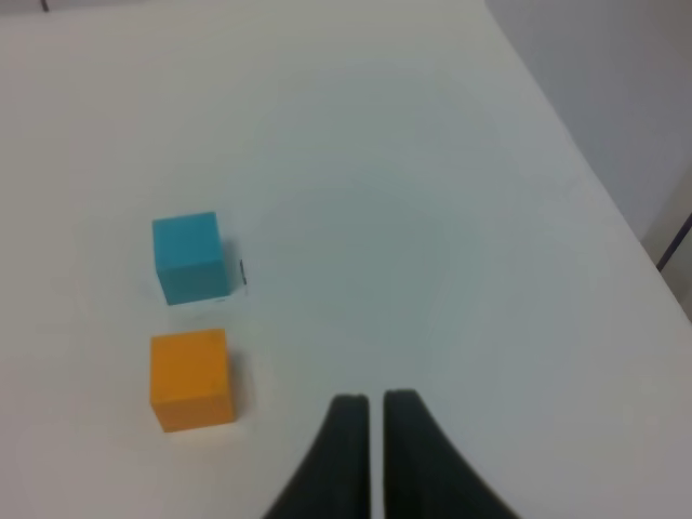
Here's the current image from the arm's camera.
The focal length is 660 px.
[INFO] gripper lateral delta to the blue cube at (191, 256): Left by 3.5 in.
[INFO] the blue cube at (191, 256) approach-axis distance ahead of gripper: 10.8 in.
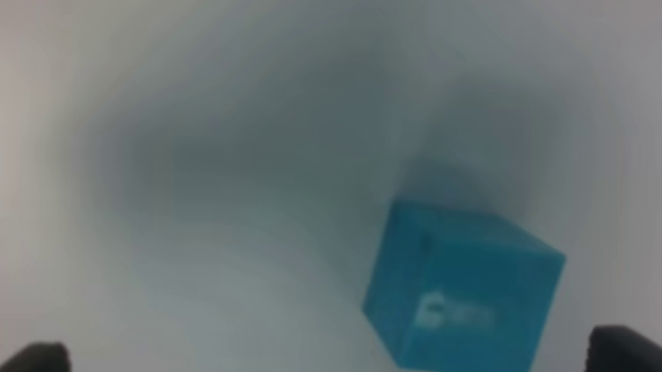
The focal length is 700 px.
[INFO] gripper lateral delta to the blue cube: Right by 1.8 in.
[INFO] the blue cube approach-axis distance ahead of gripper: 2.6 in.
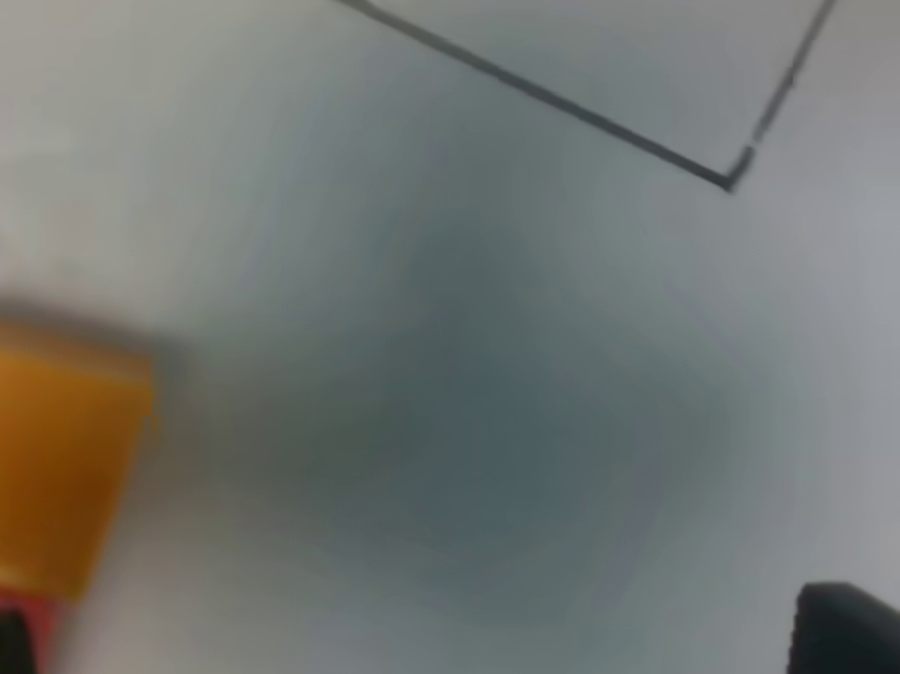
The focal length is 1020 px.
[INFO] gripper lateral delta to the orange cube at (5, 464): Left by 2.4 in.
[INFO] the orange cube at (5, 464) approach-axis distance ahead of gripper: 2.2 in.
